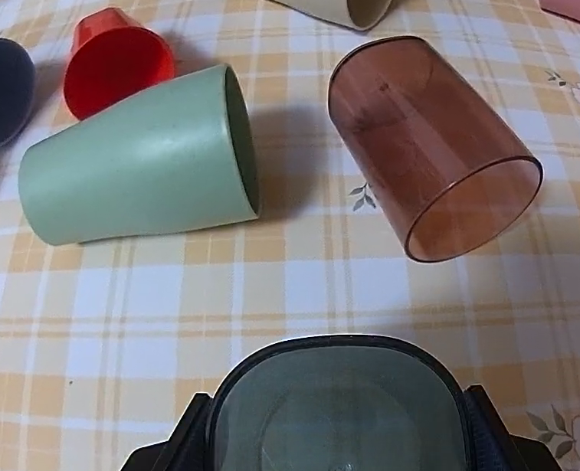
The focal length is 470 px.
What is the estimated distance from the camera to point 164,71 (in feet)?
0.876

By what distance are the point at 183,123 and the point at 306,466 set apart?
0.448ft

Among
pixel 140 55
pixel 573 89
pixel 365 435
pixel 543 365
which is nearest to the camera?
pixel 365 435

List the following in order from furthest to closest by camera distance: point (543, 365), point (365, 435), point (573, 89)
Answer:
point (573, 89) > point (543, 365) > point (365, 435)

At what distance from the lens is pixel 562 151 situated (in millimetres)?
253

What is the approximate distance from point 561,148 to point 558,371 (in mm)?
141

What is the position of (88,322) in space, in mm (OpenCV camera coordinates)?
(-99, 40, 213)

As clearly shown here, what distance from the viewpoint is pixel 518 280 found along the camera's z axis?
0.212 meters

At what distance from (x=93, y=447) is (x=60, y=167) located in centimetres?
12.4

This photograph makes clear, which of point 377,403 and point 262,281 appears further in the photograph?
point 262,281

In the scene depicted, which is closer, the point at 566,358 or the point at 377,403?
the point at 377,403

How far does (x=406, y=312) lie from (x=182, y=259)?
10.9 centimetres

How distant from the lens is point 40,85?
30.7 centimetres

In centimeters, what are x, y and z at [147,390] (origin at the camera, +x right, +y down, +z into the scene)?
(-6.4, 6.7, 19.6)

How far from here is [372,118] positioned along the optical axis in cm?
20.1

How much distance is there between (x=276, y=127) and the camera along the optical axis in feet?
0.872

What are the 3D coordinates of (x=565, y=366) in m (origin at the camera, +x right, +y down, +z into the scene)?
(0.128, 0.059, 0.188)

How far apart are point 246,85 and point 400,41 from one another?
109mm

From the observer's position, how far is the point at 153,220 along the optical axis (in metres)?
0.204

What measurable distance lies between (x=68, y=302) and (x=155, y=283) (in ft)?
0.159

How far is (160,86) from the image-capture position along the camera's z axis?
0.638 ft

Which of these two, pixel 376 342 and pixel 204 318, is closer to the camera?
pixel 376 342

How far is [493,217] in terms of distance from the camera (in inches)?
8.21
